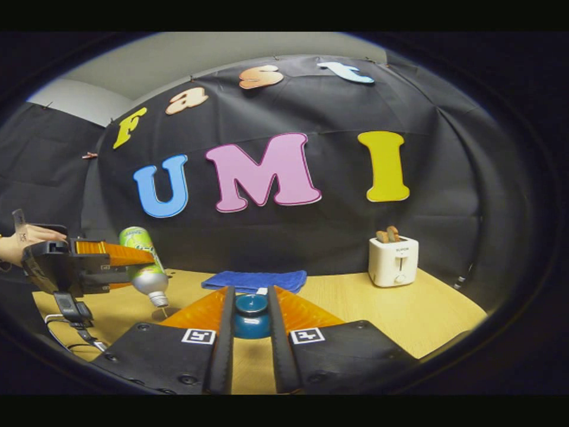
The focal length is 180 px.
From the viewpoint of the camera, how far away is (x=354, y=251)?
551 mm

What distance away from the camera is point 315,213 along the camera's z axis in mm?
559

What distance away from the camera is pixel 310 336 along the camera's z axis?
2.45 inches

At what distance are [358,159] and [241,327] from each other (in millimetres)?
548

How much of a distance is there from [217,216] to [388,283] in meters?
0.633

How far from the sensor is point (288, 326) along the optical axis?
7.8 centimetres

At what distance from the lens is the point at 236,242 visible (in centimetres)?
64.6

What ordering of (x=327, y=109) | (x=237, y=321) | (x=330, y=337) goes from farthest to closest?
(x=327, y=109) → (x=237, y=321) → (x=330, y=337)

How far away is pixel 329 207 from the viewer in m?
0.543

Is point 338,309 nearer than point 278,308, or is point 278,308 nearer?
point 278,308

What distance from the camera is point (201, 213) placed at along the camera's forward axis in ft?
2.127

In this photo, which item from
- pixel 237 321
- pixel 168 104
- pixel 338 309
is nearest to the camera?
pixel 237 321

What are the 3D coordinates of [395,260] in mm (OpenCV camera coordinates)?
(303, 127, 382)

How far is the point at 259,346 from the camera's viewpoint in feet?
0.756

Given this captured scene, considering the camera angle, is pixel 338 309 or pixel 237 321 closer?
pixel 237 321

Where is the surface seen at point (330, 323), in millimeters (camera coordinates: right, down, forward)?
(30, 68, 79)

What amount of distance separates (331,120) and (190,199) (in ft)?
2.047

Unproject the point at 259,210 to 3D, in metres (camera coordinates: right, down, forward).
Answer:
(-0.084, -0.010, 0.599)

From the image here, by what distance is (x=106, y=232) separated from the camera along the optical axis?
0.695 meters

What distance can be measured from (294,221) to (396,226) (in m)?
0.356

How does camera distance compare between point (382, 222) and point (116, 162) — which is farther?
point (116, 162)

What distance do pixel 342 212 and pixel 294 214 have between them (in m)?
0.155

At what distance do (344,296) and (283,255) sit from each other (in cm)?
27.9
